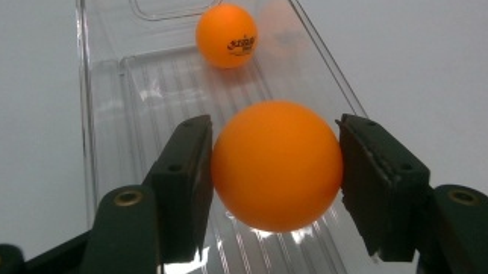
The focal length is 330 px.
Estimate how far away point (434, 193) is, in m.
0.068
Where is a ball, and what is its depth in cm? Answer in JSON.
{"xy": [276, 165], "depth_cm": 8.1}
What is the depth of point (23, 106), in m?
0.206
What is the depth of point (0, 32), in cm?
23.8
